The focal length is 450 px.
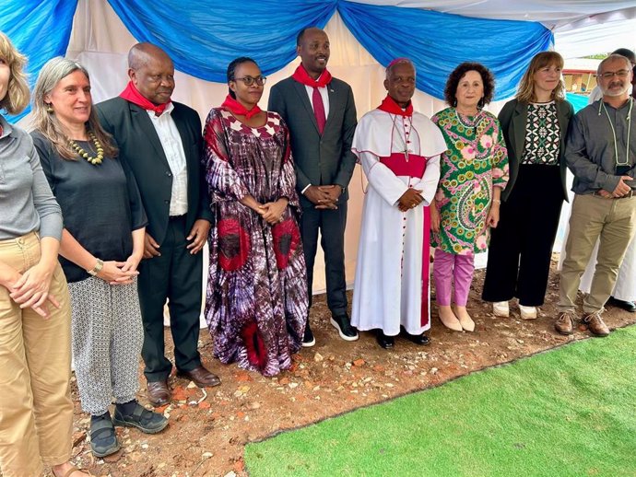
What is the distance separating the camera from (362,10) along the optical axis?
12.1 ft

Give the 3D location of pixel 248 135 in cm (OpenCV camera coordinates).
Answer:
(-40, -59, 259)

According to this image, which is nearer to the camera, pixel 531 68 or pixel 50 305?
pixel 50 305

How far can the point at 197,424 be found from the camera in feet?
8.14

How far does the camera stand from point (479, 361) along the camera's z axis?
315 centimetres

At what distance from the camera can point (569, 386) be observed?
2.87 m

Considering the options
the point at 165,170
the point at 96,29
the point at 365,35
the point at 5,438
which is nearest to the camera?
the point at 5,438

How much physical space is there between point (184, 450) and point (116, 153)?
1.50 metres

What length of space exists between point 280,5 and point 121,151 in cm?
176

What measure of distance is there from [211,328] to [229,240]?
2.10 feet

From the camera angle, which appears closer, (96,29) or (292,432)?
(292,432)

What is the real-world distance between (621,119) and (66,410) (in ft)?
12.5

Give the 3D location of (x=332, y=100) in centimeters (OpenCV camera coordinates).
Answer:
(9, -91, 299)

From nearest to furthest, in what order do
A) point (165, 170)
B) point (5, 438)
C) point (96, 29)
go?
point (5, 438) → point (165, 170) → point (96, 29)

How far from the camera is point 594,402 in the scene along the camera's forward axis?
2.71 metres

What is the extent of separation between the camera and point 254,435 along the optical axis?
2.40 meters

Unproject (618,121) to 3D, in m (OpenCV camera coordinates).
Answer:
(2.13, -0.83, 3.23)

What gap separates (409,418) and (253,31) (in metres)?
2.75

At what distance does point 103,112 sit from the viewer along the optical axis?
88.0 inches

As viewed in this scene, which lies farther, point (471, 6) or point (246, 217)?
point (471, 6)

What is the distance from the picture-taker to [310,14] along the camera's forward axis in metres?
3.40

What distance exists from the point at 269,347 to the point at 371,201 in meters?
1.19

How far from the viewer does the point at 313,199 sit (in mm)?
2975
